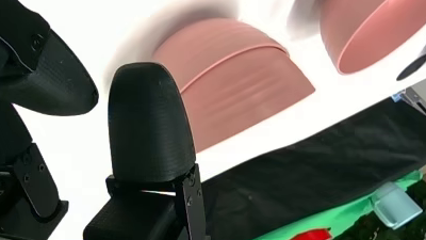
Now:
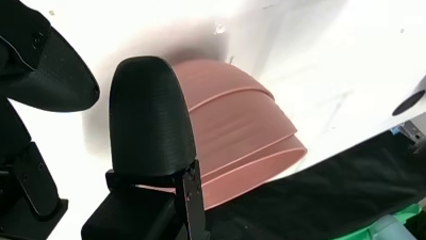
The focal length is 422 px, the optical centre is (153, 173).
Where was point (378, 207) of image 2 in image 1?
[380, 174]
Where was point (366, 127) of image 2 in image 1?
[370, 93]
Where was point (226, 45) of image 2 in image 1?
[238, 3]
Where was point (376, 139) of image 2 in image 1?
[377, 106]
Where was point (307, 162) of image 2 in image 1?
[310, 131]
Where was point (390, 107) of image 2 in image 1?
[396, 73]
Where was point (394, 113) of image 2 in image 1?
[398, 78]
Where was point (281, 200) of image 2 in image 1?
[284, 169]
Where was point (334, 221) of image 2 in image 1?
[337, 189]
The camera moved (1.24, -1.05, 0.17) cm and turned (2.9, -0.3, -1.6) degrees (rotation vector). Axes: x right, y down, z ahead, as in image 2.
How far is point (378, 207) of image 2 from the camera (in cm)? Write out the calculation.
Match in image 1: (380, 174)
Lens distortion: small
Without the rotation = (380, 174) rotated by (-2.9, 0.3, 1.6) degrees = (383, 202)
Parallax in x = 383 - 378 = 5 px, too small to triangulate
Estimated depth: about 91.4 cm
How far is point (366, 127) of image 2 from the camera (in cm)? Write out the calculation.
Match in image 1: (370, 93)
Lens distortion: small
Without the rotation = (370, 93) rotated by (-2.9, 0.3, 1.6) degrees = (373, 121)
Parallax in x = 373 - 366 = 7 px, too small to triangulate
Estimated depth: about 71.6 cm
